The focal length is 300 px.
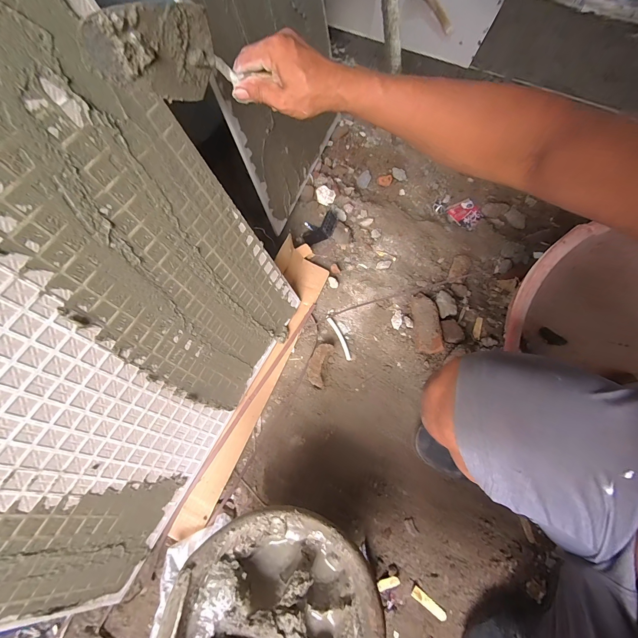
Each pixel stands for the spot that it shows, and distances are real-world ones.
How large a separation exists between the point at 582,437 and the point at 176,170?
1.696ft

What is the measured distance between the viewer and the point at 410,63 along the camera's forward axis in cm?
111.5

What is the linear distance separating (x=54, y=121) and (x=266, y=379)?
1.574 ft

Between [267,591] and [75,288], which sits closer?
[75,288]

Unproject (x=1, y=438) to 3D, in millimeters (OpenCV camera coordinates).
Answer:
(-329, 123, 314)

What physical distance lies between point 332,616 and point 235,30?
0.860 m

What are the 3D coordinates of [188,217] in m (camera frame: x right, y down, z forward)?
(-0.181, -0.141, 0.420)

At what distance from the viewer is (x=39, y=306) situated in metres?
0.313

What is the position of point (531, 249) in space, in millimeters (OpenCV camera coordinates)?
(543, -178, 776)

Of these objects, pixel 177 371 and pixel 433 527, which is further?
pixel 433 527

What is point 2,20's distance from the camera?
0.813 ft

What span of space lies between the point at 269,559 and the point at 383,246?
678 millimetres

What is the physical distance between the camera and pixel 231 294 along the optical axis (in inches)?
20.31

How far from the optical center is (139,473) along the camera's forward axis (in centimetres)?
45.8

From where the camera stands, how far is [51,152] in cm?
29.2

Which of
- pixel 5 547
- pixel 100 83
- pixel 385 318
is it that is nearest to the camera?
pixel 100 83

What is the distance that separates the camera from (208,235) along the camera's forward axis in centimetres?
45.4

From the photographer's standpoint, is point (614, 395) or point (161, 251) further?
point (161, 251)

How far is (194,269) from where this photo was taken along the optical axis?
1.472 ft

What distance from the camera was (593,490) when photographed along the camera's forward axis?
25.7 cm

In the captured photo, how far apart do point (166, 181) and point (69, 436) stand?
336mm

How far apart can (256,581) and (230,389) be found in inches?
11.28

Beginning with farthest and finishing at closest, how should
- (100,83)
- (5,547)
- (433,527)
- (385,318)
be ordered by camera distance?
(385,318), (433,527), (5,547), (100,83)
